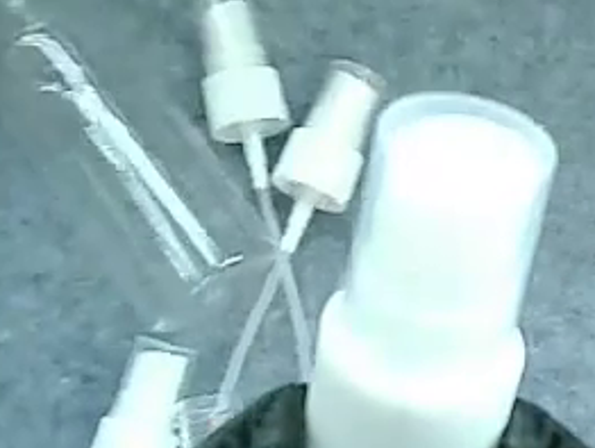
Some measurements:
Q1. Which of the spot at (132, 228) and the spot at (416, 162) is at the greater distance from the camera?
A: the spot at (416, 162)
B: the spot at (132, 228)
A1. B

Q2. Check: the spot at (380, 57) nearer than 67 centimeters to camera?
A: No
B: Yes
A2. B

Q3. The spot at (593, 351) is how far from the camera?
A: 9.7 centimeters
B: 29.5 centimeters
C: 16.9 centimeters
A3. B

Q4. Depth order question: does the spot at (94, 112) come after the spot at (369, 262) going away from the camera?
A: Yes
B: No
A4. A

Q5. the camera and the spot at (416, 415) less than 14 centimeters apart?
A: No
B: Yes
A5. B

